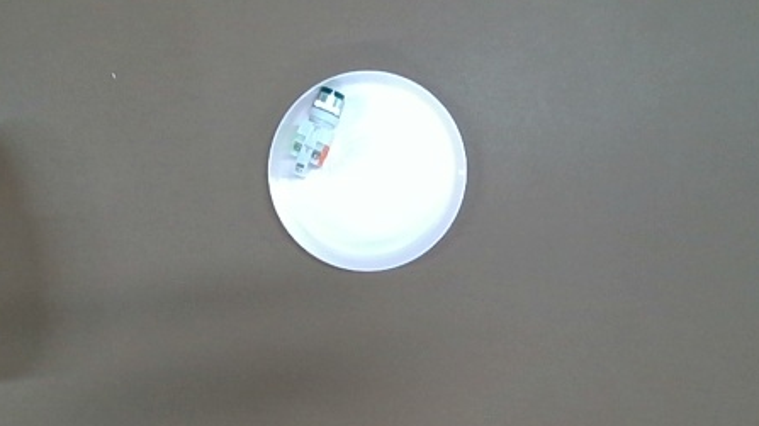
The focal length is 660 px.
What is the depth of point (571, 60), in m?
0.602
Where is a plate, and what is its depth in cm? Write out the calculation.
Position in the image: (379, 202)
Endpoints: (367, 72), (367, 270)
Apparent size = 270 - 72 = 198 px
Actual size ~ 18.4 cm
Distance from the camera = focal length * actual size / apparent size = 660 * 18.4 / 198 = 61.3 cm
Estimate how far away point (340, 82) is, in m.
0.602
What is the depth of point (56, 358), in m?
0.666
